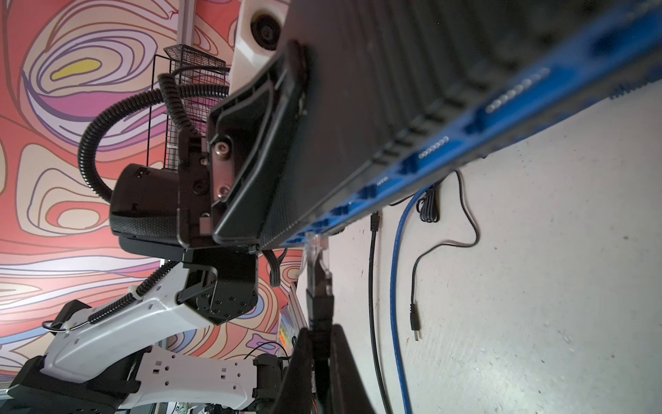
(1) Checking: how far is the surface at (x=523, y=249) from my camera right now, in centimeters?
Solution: 17.7 centimeters.
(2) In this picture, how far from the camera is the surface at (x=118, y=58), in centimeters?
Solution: 52.1 centimeters.
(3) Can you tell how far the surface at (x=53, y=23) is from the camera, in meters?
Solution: 0.480 meters.
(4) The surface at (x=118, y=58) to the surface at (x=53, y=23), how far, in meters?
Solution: 0.116 meters.
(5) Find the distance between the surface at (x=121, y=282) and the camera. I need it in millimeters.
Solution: 612 millimeters.
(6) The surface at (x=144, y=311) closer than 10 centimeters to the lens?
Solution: No.
